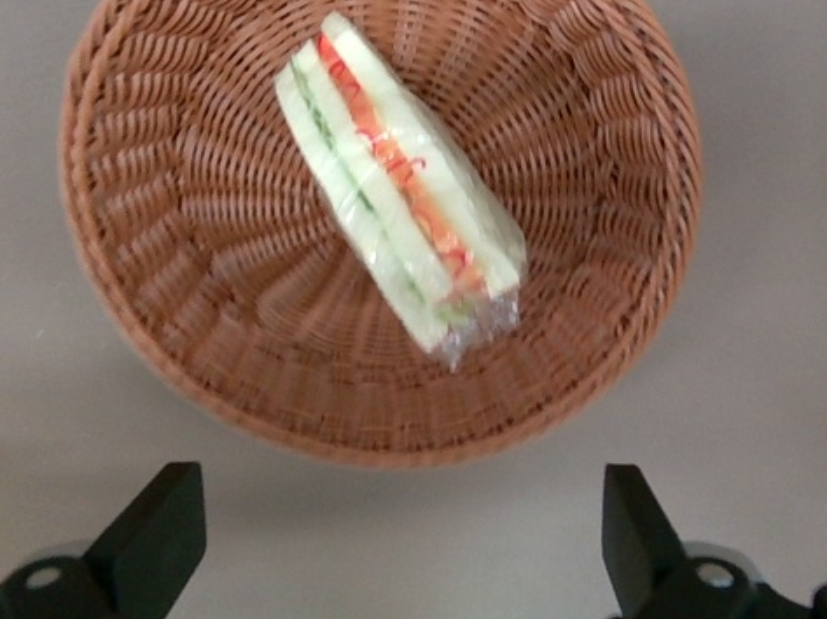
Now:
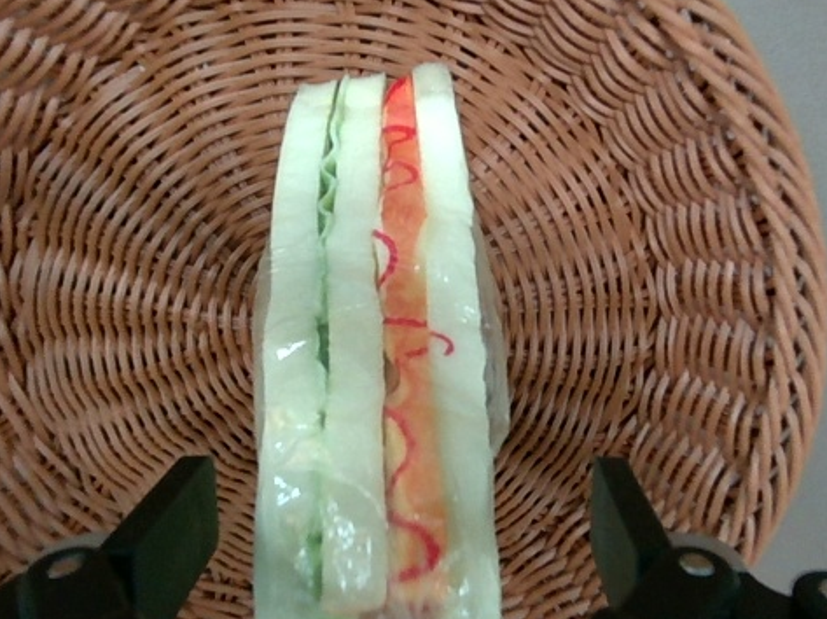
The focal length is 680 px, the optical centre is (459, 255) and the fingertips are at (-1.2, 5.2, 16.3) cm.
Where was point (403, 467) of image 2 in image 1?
[432, 230]
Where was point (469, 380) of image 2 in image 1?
[439, 172]
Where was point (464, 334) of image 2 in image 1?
[426, 150]
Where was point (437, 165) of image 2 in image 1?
[364, 72]
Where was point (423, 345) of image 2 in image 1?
[410, 169]
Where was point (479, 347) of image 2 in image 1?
[436, 151]
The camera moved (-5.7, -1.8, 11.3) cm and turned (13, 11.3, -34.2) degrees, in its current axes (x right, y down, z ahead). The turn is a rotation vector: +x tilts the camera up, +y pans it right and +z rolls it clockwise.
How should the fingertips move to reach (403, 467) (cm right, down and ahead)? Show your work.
In image 1: (432, 230)
Lens distortion: small
Without the rotation = (432, 230) rotated by (-13, -11.3, 34.2) degrees = (275, 327)
Shift in y = 327 - 467 = -140 px
Pixels from centre = 327 - 255 = 72 px
Depth = (focal length * move down - pixels from centre * move ahead) / shift = (680 * (-1.8) - 72 * 11.3) / (-140) = (-1224 - 813.6) / (-140) = -2037.6 / (-140) = 14.6 cm
Right of the camera = (x - centre x) * depth / focal length = (403 - 459) * 14.6 / 680 = -1.2 cm
Down from the camera = (y - centre y) * depth / focal length = (467 - 255) * 14.6 / 680 = 4.6 cm
Offset = (right, down, depth) - fingertips = (-1.2, 4.6, 14.6) - (-1.2, 5.2, 16.3) = (0.0, -0.6, -1.7) cm
Would the fingertips close on that exact spot? maybe
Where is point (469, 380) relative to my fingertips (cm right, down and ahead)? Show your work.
In image 1: (439, 172)
Lens distortion: small
Without the rotation = (439, 172) rotated by (-13, -11.3, 34.2) degrees = (316, 282)
Shift in x = 316 - 469 = -153 px
Pixels from centre = 316 - 459 = -143 px
Depth = (focal length * move right - pixels from centre * move ahead) / shift = (680 * (-5.7) - (-143) * 11.3) / (-153) = (-3876 - (-1615.9)) / (-153) = -2260.1 / (-153) = 14.8 cm
Right of the camera = (x - centre x) * depth / focal length = (469 - 459) * 14.8 / 680 = 0.2 cm
Down from the camera = (y - centre y) * depth / focal length = (380 - 255) * 14.8 / 680 = 2.7 cm
Offset = (right, down, depth) - fingertips = (0.2, 2.7, 14.8) - (-1.2, 5.2, 16.3) = (1.4, -2.5, -1.5) cm
Would the fingertips close on that exact spot? no
